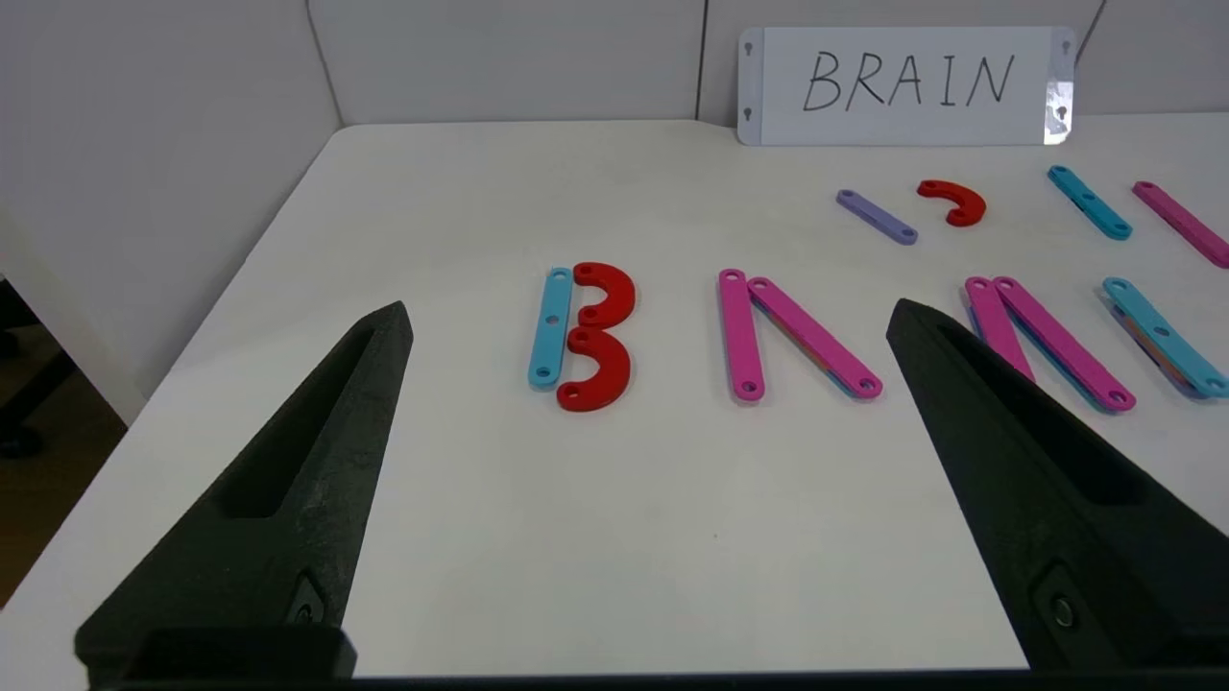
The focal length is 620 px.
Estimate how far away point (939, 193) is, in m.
0.531
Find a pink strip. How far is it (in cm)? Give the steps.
Position in the image: (1077, 361)
Edge pixels: (995, 279), (1126, 409)
Size in the image = sqrt((1126 - 995)**2 + (409 - 279)**2) = 185 px
Actual size ~ 11.6 cm
Distance = focal length * actual size / size in the image = 620 * 11.6 / 185 = 38.9 cm
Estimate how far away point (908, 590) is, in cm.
29.5
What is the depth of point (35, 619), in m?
0.296
